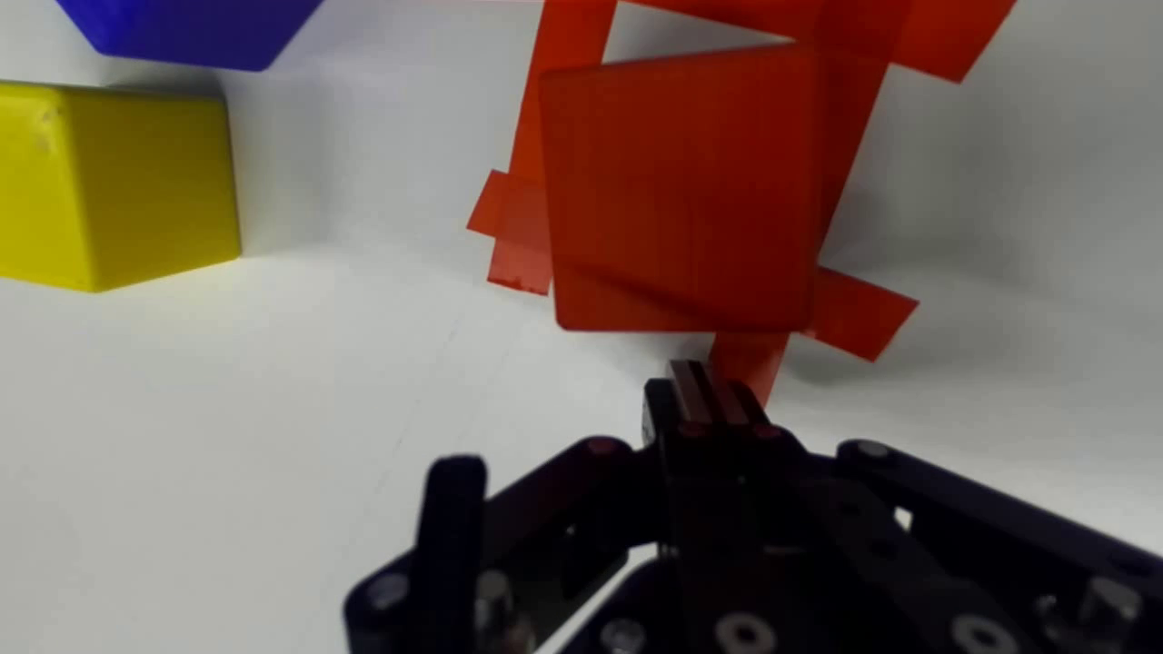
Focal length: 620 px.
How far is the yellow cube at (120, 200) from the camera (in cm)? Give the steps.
Actual span: about 4.9 cm
Endpoints: (120, 91), (120, 287)
Span in pixels = 287 - 91 = 196 px
Distance from the camera = focal length * actual span / span in pixels = 620 * 4.9 / 196 = 15.5 cm
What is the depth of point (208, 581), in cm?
25.1
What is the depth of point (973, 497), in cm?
10.4
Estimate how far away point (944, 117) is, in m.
0.14
